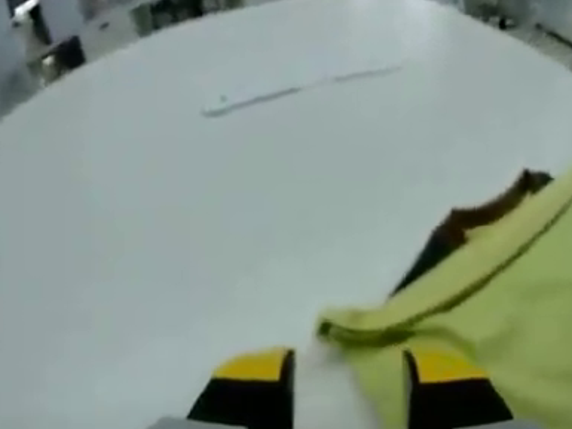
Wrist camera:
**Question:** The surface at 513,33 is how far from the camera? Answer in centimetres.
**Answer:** I'd say 247.5 centimetres.

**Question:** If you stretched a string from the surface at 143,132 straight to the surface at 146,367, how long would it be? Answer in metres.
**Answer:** ~0.305 metres

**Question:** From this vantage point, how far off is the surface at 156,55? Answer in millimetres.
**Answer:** Depth: 609 millimetres.

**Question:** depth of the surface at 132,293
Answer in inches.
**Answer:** The surface at 132,293 sits about 9.2 inches away.

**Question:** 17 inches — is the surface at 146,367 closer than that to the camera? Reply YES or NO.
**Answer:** YES.

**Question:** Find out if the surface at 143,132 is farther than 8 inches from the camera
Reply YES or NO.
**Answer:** YES.

